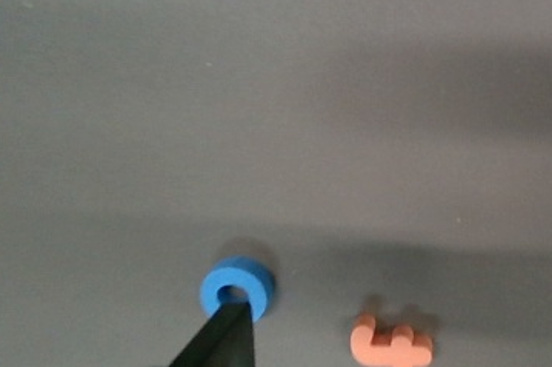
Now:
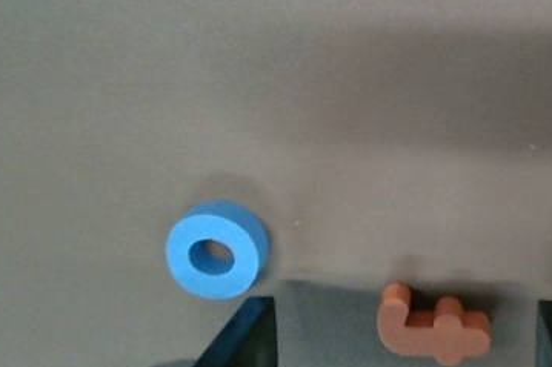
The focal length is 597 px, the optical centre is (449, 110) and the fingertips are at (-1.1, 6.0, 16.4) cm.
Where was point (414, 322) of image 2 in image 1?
[377, 342]
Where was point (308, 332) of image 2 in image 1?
[301, 350]
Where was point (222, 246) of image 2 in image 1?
[239, 289]
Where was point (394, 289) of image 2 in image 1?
[363, 318]
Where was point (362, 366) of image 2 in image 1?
out of view
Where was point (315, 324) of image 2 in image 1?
[306, 344]
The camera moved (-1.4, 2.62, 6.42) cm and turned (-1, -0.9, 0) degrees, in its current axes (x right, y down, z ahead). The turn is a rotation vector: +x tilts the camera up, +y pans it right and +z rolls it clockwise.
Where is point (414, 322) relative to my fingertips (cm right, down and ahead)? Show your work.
In image 1: (377, 342)
Lens distortion: small
Without the rotation = (377, 342) rotated by (1, 0.9, 0) degrees = (387, 330)
Disparity in x = 387 - 414 = -27 px
Pixels from centre = 387 - 449 = -62 px
Depth = (focal length · move right - pixels from centre · move ahead) / disparity = (597 · (-1.4) - (-62) · 6.42) / (-27) = (-835.8 - (-398.04)) / (-27) = -437.76 / (-27) = 16.2 cm
Right of the camera = (x - centre x) · depth / focal length = (414 - 449) · 16.2 / 597 = -0.9 cm
Down from the camera = (y - centre y) · depth / focal length = (322 - 110) · 16.2 / 597 = 5.8 cm
From the fingertips = (right, down, depth) - fingertips = (-0.9, 5.8, 16.2) - (-1.1, 6.0, 16.4) = (0.2, -0.2, -0.2) cm
Between the fingers? yes
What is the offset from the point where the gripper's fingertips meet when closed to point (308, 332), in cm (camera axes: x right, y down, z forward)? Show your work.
In image 1: (301, 350)
Lens distortion: small
Without the rotation = (301, 350) rotated by (1, 0.9, 0) degrees = (312, 337)
Disparity in y = 337 - 332 = 5 px, too small to triangulate
Estimated depth ≈ 16.6 cm
Right of the camera = (x - centre x) · depth / focal length = (308 - 449) · 16.6 / 597 = -3.9 cm
Down from the camera = (y - centre y) · depth / focal length = (332 - 110) · 16.6 / 597 = 6.2 cm
From the fingertips = (right, down, depth) - fingertips = (-3.9, 6.2, 16.6) - (-1.1, 6.0, 16.4) = (-2.8, 0.2, 0.2) cm
Between the fingers? maybe
